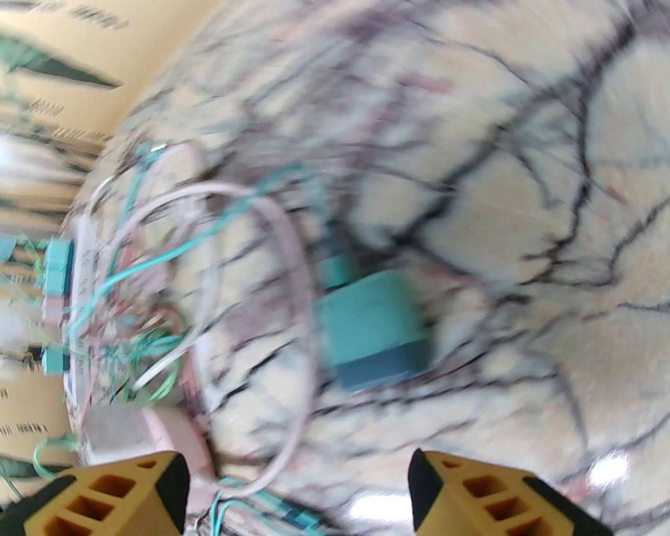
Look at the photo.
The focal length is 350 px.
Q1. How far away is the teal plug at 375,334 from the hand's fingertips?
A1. 0.061 meters

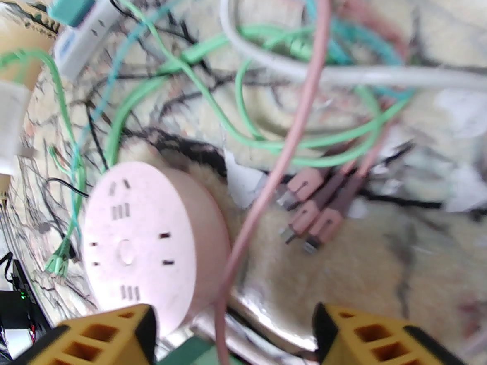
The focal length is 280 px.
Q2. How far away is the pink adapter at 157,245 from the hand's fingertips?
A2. 0.052 meters

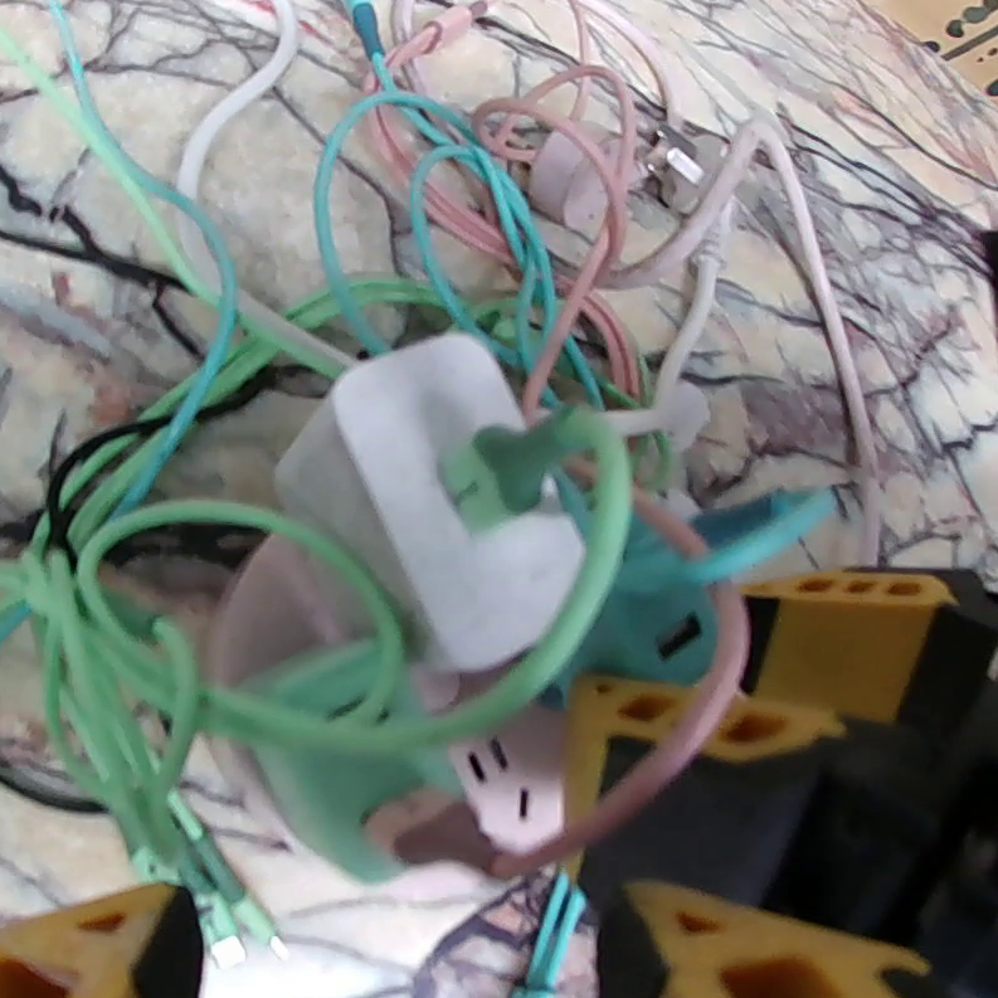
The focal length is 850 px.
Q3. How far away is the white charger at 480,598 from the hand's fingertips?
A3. 0.057 meters

